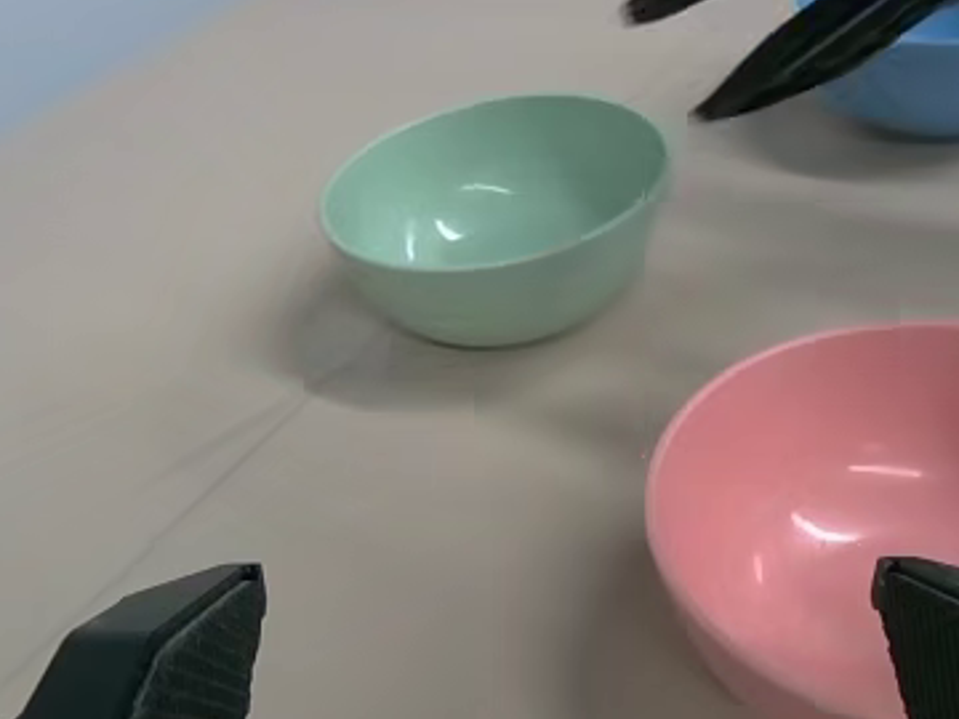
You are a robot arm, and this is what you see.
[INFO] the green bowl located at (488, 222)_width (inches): 4.6
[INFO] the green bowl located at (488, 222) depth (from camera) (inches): 16.5
